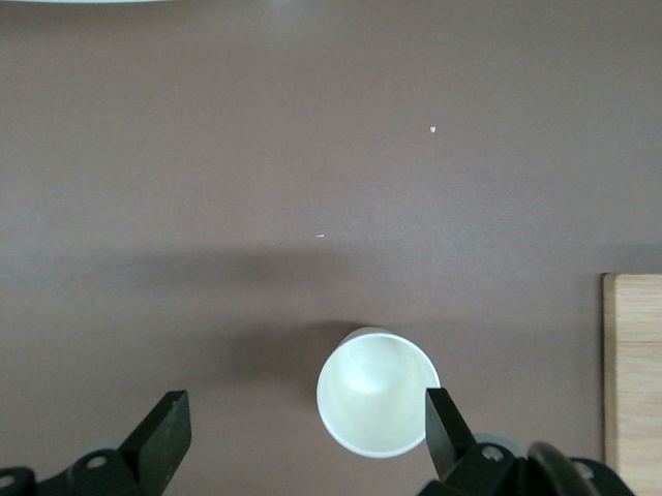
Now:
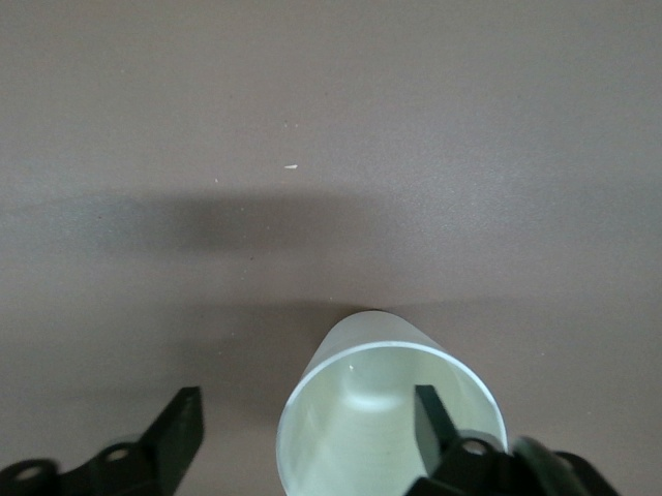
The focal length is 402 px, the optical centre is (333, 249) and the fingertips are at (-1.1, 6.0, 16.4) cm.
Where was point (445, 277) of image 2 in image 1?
[417, 306]
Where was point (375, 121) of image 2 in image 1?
[373, 208]
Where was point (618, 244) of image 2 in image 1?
[535, 284]
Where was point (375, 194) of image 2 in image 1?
[373, 253]
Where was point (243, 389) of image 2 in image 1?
[283, 379]
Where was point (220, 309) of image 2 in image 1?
[270, 326]
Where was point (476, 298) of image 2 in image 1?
[438, 319]
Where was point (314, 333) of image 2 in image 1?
[333, 341]
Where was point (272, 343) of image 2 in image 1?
[304, 348]
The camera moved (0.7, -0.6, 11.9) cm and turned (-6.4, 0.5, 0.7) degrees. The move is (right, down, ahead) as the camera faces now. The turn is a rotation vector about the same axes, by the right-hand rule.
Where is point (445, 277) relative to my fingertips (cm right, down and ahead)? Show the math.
Same point in image 1: (417, 306)
Lens distortion: small
With the camera's turn undone = (417, 306) rotated by (6.4, -0.5, -0.7) degrees = (413, 260)
Shift in x = 413 − 445 = -32 px
Pixels from centre = 413 − 333 = 80 px
Depth = (focal length × move right − pixels from centre × move ahead) / shift = (402 × 0.7 − 80 × 11.9) / (-32) = (281.4 − 952) / (-32) = -670.6 / (-32) = 21.0 cm
Right of the camera = (x − centre x) × depth / focal length = (445 − 333) × 21.0 / 402 = 5.9 cm
Down from the camera = (y − centre y) × depth / focal length = (277 − 249) × 21.0 / 402 = 1.5 cm
Offset = (right, down, depth) − fingertips = (5.9, 1.5, 21.0) − (-1.1, 6.0, 16.4) = (7.0, -4.5, 4.6) cm
Between the fingers? no
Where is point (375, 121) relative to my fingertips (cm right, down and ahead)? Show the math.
Same point in image 1: (373, 208)
Lens distortion: small
With the camera's turn undone = (373, 208) rotated by (6.4, -0.5, -0.7) degrees = (369, 161)
Shift in y = 161 − 121 = 40 px
Pixels from centre = 161 − 249 = -88 px
Depth = (focal length × move down − pixels from centre × move ahead) / shift = (402 × (-0.6) − (-88) × 11.9) / 40 = (-241.2 − (-1047.2)) / 40 = 806 / 40 = 20.1 cm
Right of the camera = (x − centre x) × depth / focal length = (375 − 333) × 20.1 / 402 = 2.1 cm
Down from the camera = (y − centre y) × depth / focal length = (121 − 249) × 20.1 / 402 = -6.4 cm
Offset = (right, down, depth) − fingertips = (2.1, -6.4, 20.1) − (-1.1, 6.0, 16.4) = (3.2, -12.4, 3.7) cm
Between the fingers? no
